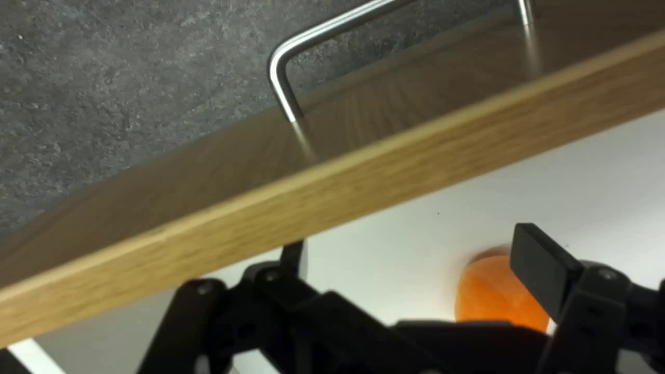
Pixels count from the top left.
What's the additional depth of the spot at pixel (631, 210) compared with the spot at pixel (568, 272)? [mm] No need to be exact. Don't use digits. one hundred seven millimetres
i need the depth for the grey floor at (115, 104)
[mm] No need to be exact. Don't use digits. nine hundred forty-eight millimetres
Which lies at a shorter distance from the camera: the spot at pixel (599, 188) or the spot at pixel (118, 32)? the spot at pixel (599, 188)
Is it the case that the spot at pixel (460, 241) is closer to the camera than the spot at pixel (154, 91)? yes
